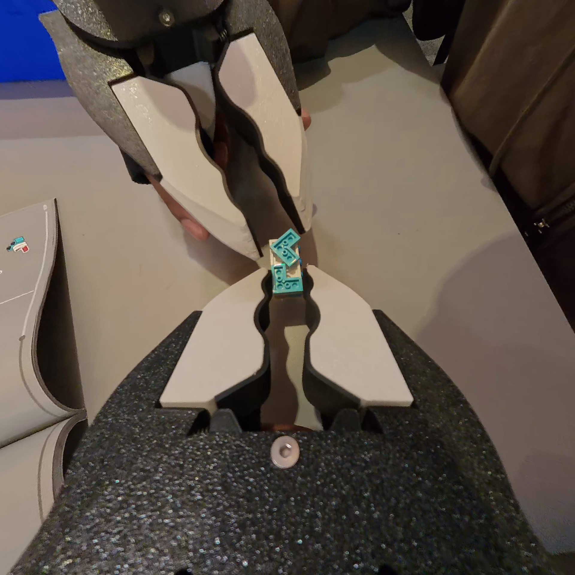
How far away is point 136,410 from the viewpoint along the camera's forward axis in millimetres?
61

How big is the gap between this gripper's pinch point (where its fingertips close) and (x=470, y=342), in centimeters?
13.0

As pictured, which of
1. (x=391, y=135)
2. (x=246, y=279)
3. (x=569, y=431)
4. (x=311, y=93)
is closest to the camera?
(x=246, y=279)

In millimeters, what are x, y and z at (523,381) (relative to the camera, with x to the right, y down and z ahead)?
(147, 59, 150)

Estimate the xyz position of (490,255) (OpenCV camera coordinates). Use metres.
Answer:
(0.151, -0.024, 0.180)

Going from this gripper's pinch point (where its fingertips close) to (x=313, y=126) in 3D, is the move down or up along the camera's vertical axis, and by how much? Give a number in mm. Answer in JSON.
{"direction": "up", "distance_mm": 142}

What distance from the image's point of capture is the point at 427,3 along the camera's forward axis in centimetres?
24.1

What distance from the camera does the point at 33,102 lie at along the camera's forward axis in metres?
0.245

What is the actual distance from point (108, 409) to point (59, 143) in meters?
0.288

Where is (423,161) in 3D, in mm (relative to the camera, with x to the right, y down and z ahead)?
(119, -110, 211)

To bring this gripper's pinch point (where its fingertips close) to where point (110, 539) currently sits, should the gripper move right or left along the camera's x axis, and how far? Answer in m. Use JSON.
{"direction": "left", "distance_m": 0.028}

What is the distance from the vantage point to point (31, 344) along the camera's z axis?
0.134 meters

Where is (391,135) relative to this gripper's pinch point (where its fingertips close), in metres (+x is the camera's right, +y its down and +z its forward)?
(0.096, -0.130, 0.077)

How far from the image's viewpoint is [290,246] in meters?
0.131

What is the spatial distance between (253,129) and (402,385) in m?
0.125

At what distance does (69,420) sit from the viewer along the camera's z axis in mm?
137

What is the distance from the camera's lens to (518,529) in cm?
4.3

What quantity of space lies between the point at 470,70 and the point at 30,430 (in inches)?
15.74

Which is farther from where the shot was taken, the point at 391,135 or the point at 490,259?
the point at 391,135

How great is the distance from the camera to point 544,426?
0.466ft

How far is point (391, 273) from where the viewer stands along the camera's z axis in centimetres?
17.7

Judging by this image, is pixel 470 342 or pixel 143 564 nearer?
pixel 143 564

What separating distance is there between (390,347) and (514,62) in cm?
23.1

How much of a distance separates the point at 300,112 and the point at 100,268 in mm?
176

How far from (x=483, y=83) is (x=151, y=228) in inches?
11.24

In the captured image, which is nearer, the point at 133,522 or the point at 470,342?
the point at 133,522

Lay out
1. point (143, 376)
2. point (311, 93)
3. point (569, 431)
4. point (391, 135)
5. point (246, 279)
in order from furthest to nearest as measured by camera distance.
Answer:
1. point (311, 93)
2. point (391, 135)
3. point (569, 431)
4. point (246, 279)
5. point (143, 376)
